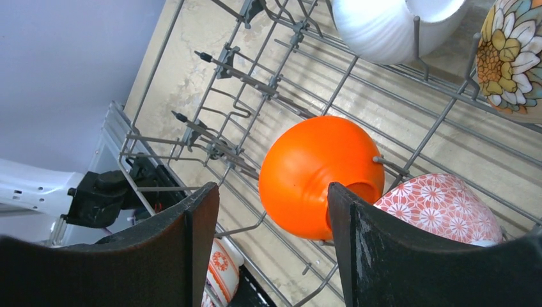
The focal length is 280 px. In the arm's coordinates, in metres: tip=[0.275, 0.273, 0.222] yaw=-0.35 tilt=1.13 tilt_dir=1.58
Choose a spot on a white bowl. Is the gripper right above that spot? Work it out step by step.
White bowl: at (373, 22)
Spot straight below the gripper: (321, 187)
Gap right in the image ≈ 0.031 m
Gap up in the image ≈ 0.131 m
Image right, in the arm's axes = (cos(yaw), sin(yaw)) = (cos(-0.35), sin(-0.35)) = (0.939, -0.343)
Image up, in the arm's axes = (-sin(yaw), cos(yaw)) = (0.343, 0.939)
Move = gap right × image right + gap up × image up = 0.031 × (0.939, -0.343) + 0.131 × (0.343, 0.939) = (0.074, 0.112) m
New position = tip + move = (0.275, 0.273) + (0.074, 0.112) = (0.349, 0.385) m
Distance to move = √(0.074² + 0.112²) = 0.134 m
Lined up (within 0.02 m)? 0.134 ≥ 0.02, so no
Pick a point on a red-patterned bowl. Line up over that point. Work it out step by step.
Red-patterned bowl: at (433, 201)
Spot straight below the gripper: (321, 187)
Gap right in the image ≈ 0.067 m
Gap up in the image ≈ -0.009 m
Image right, in the arm's axes = (cos(yaw), sin(yaw)) = (cos(-0.35), sin(-0.35)) = (0.939, -0.343)
Image up, in the arm's axes = (-sin(yaw), cos(yaw)) = (0.343, 0.939)
Move = gap right × image right + gap up × image up = 0.067 × (0.939, -0.343) + (-0.009) × (0.343, 0.939) = (0.060, -0.031) m
New position = tip + move = (0.275, 0.273) + (0.060, -0.031) = (0.335, 0.242) m
Distance to move = √(0.060² + (-0.031)²) = 0.068 m
Already lined up (within 0.02 m)? 0.068 ≥ 0.02, so no
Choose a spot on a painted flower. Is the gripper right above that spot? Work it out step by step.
Painted flower: at (509, 66)
Spot straight below the gripper: (321, 187)
Gap right in the image ≈ 0.111 m
Gap up in the image ≈ 0.074 m
Image right, in the arm's axes = (cos(yaw), sin(yaw)) = (cos(-0.35), sin(-0.35)) = (0.939, -0.343)
Image up, in the arm's axes = (-sin(yaw), cos(yaw)) = (0.343, 0.939)
Move = gap right × image right + gap up × image up = 0.111 × (0.939, -0.343) + 0.074 × (0.343, 0.939) = (0.130, 0.031) m
New position = tip + move = (0.275, 0.273) + (0.130, 0.031) = (0.405, 0.304) m
Distance to move = √(0.130² + 0.031²) = 0.134 m
Lined up (within 0.02 m)? 0.134 ≥ 0.02, so no
